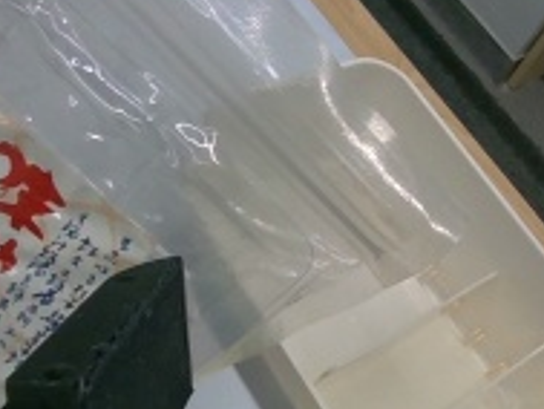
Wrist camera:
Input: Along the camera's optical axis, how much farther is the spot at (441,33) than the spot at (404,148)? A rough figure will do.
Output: Around 1220 millimetres, I think.
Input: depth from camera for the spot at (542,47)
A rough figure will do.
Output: Roughly 1445 millimetres.
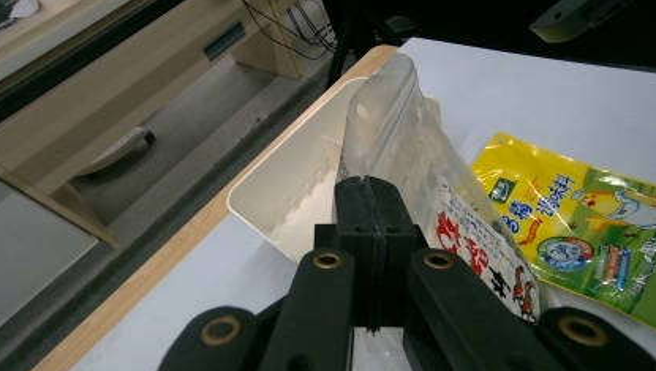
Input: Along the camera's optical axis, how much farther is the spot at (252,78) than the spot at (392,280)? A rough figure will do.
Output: Around 1824 millimetres, I think.
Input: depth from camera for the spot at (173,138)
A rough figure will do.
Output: Roughly 1760 millimetres.
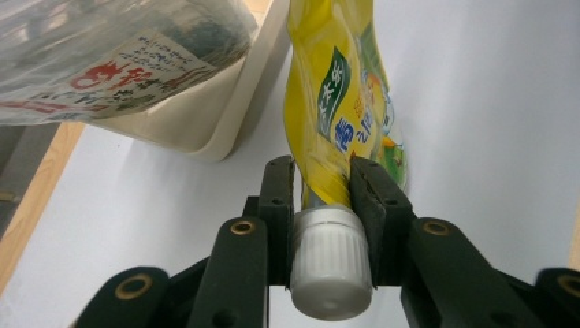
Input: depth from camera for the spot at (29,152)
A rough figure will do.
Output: Roughly 1232 millimetres.
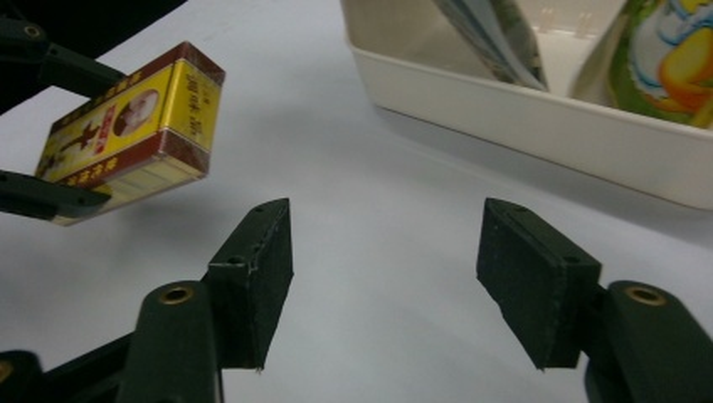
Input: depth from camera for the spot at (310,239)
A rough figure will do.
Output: Roughly 206 millimetres.
